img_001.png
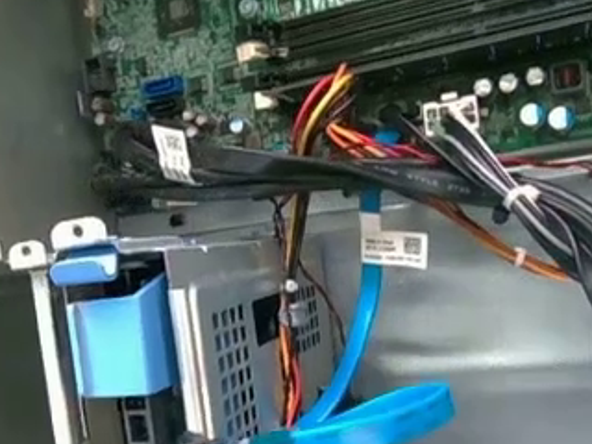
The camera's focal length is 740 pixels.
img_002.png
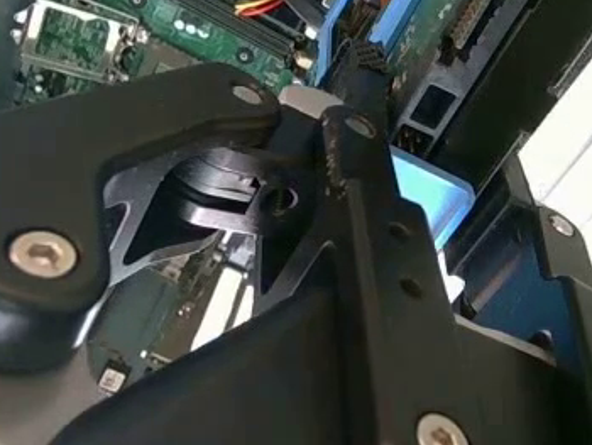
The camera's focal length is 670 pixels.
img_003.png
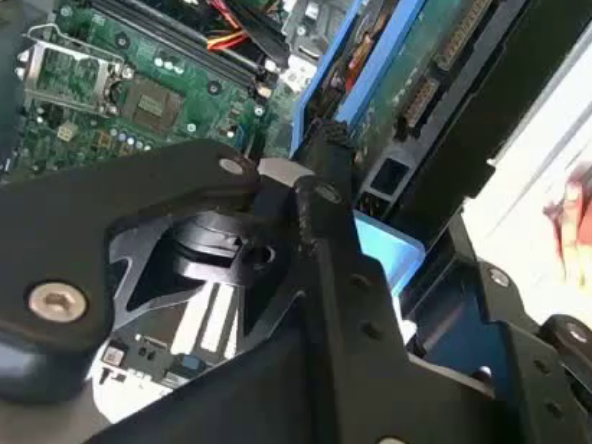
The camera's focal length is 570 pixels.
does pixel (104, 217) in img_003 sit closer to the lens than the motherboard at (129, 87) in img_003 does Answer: yes
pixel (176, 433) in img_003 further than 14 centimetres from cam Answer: no
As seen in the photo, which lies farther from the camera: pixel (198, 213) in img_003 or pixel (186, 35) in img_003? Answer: pixel (186, 35) in img_003
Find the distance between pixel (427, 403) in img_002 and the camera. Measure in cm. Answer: 6.7 centimetres
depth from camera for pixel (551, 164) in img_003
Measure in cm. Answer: 47.6 centimetres
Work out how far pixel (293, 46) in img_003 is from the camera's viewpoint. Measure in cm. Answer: 34.8 centimetres
